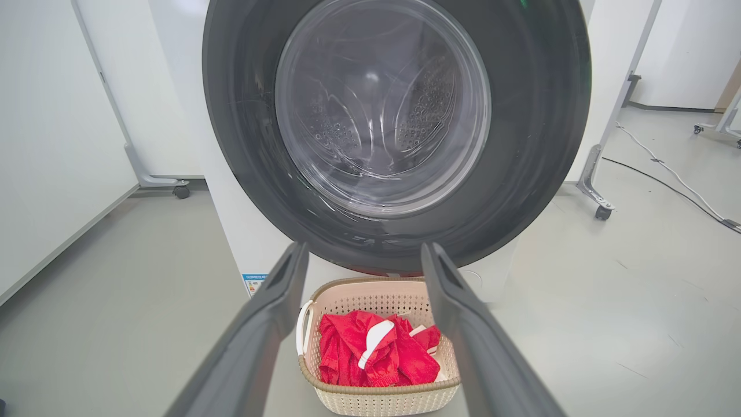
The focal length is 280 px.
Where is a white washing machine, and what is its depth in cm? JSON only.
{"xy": [386, 112], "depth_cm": 44.5}
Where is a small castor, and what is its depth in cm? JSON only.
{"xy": [603, 213], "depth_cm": 99.4}
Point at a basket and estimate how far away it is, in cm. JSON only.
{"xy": [382, 296], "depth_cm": 57.6}
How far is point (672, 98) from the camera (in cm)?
238.0
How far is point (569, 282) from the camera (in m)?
0.745
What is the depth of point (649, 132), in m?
1.921
